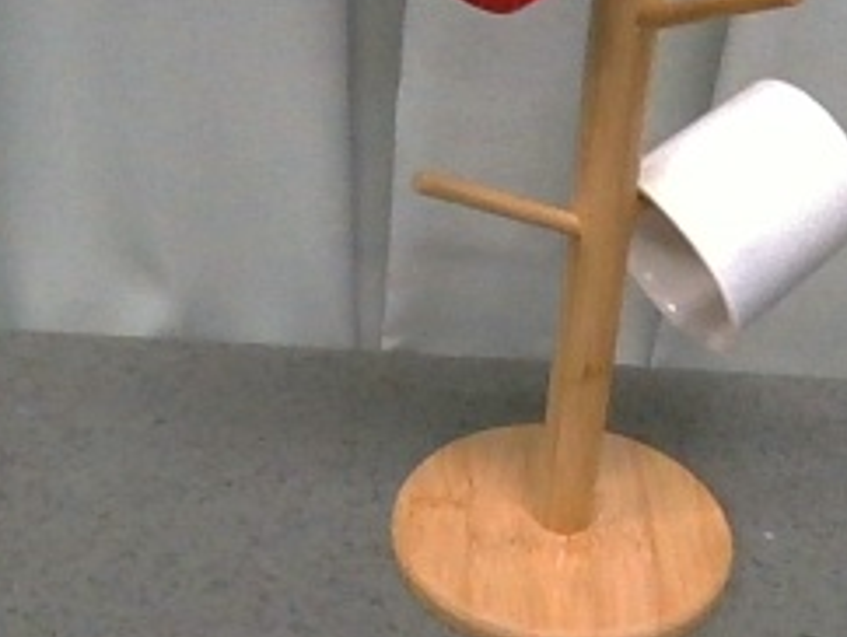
(1) Please, the length of the small white cup at (x=754, y=190) in cm? A rough figure will do.
Solution: About 9 cm.
(2) is the small white cup at (x=754, y=190) thinner than 10 cm across
Solution: Yes.
